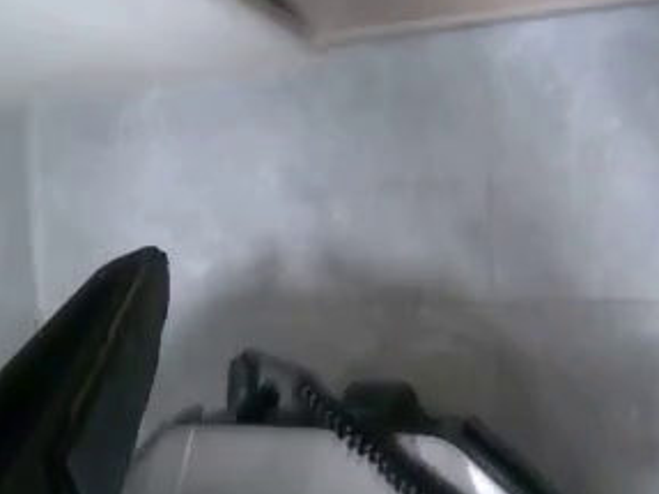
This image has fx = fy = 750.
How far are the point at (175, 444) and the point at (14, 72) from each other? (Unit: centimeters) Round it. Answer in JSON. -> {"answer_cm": 36}
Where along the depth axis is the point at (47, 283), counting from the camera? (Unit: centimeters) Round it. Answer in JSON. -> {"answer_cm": 96}
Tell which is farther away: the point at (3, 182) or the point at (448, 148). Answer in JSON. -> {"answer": "point at (3, 182)"}
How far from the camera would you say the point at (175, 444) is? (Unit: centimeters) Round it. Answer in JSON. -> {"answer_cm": 59}
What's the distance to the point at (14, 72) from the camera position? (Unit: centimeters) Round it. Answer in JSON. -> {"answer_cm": 70}
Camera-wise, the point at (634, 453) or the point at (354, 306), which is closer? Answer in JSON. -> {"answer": "point at (634, 453)"}
